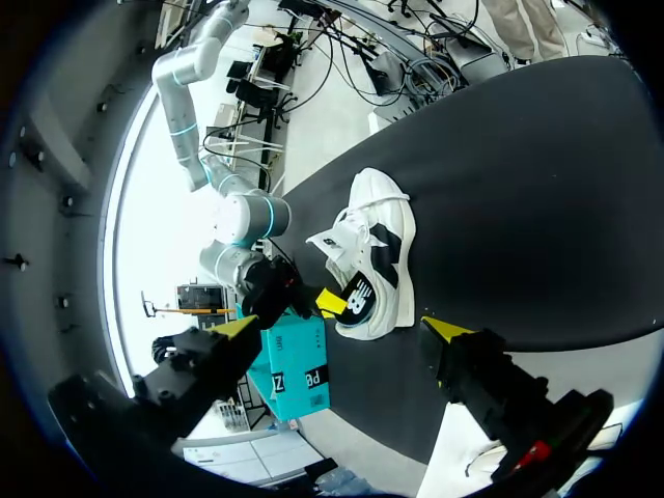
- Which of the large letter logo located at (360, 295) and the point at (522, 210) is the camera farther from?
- The large letter logo located at (360, 295).
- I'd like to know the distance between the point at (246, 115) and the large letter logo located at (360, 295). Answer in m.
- 3.517 m.
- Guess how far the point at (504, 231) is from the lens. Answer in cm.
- 22.2 cm.
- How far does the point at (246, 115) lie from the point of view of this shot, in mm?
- 2761 mm.
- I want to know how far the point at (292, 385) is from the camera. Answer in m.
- 0.455 m.
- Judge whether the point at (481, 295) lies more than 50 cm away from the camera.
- No.
